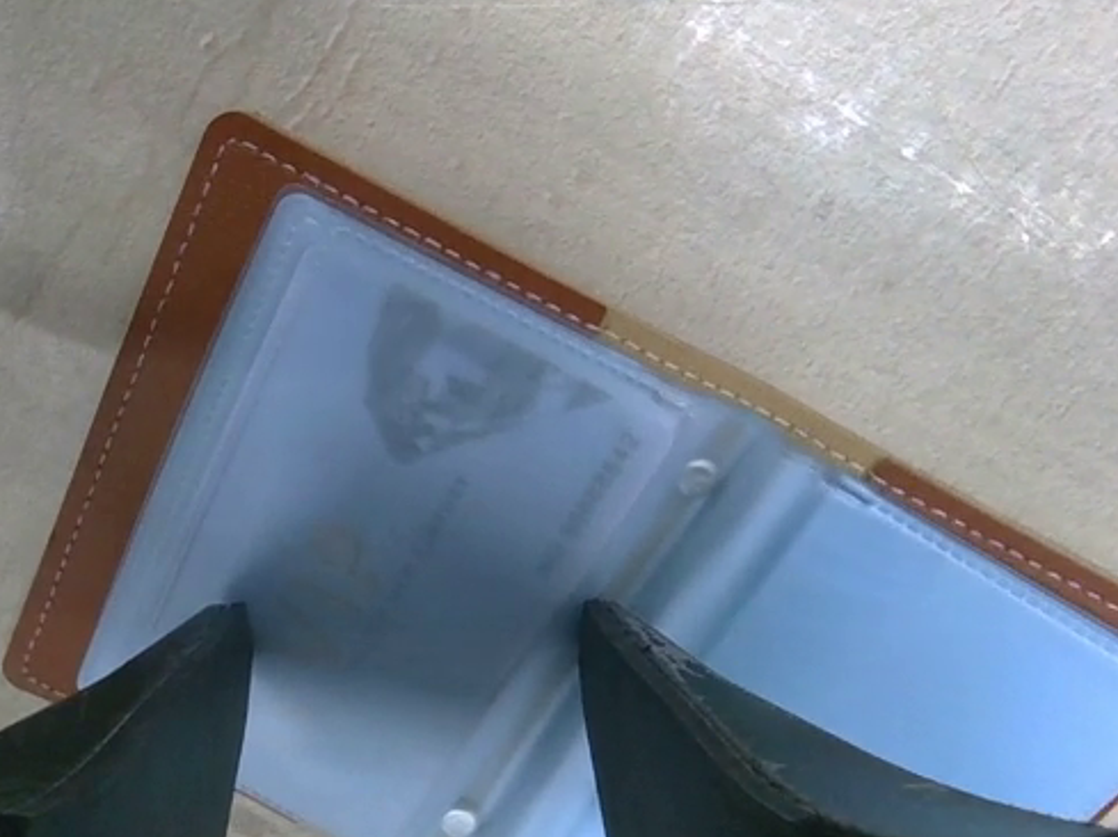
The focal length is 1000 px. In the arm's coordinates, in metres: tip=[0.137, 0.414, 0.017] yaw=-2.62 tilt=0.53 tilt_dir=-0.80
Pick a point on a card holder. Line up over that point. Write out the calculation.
Card holder: at (408, 456)
Where the gripper would land: (416, 619)
Error right in the picture ≈ -0.001 m
Error up in the picture ≈ 0.027 m
Picture right, in the arm's axes = (cos(yaw), sin(yaw)) = (cos(-2.62), sin(-2.62)) = (-0.867, -0.498)
Picture up, in the arm's axes = (-sin(yaw), cos(yaw)) = (0.498, -0.867)
Move = error right × picture right + error up × picture up = -0.001 × (-0.867, -0.498) + 0.027 × (0.498, -0.867) = (0.014, -0.023) m
Goal = tip + move = (0.137, 0.414) + (0.014, -0.023) = (0.151, 0.391) m
Length of the move = √(0.014² + (-0.023)²) = 0.027 m
Lined up before the move (within 0.02 m)? 0.027 ≥ 0.02, so no
